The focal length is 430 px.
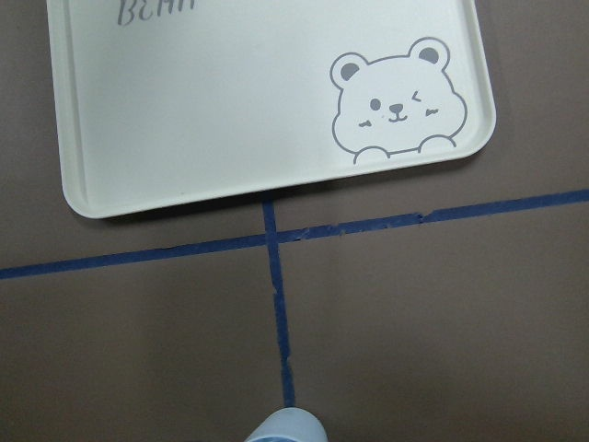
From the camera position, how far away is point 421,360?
0.347 metres

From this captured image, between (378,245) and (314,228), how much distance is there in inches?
2.22

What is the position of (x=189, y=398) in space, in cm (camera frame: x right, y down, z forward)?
(-9.2, 15.5, 36.9)

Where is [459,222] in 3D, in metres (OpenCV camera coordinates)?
(0.136, 0.002, 0.352)

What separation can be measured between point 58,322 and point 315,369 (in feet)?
0.783

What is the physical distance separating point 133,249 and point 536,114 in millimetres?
366

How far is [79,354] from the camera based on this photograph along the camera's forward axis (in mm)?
385

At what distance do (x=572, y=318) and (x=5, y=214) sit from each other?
509 millimetres

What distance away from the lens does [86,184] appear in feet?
1.300

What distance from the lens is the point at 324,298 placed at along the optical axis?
361 millimetres

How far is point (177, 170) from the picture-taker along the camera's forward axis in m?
0.386

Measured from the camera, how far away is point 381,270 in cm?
35.7

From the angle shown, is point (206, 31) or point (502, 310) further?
point (206, 31)

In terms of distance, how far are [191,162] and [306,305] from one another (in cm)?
16.3

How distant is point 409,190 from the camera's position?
1.179 feet

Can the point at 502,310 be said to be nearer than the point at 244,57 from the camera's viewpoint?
Yes

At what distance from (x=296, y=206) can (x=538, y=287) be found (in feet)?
0.679

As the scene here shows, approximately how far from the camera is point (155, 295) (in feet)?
1.247

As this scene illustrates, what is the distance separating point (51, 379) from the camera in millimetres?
387

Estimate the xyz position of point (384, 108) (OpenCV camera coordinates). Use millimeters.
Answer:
(76, -96, 367)
